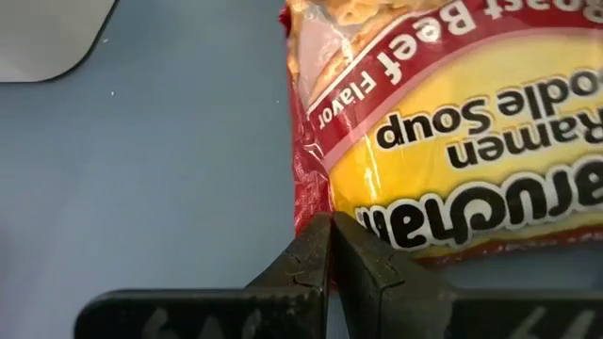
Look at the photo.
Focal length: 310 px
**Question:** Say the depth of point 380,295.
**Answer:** It's roughly 0.06 meters from the lens.

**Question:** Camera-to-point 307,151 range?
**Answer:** About 0.11 meters from the camera.

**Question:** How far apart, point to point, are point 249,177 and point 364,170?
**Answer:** roughly 0.04 meters

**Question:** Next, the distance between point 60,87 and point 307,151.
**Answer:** Just about 0.13 meters.

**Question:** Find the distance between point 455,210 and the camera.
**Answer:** 0.09 meters.

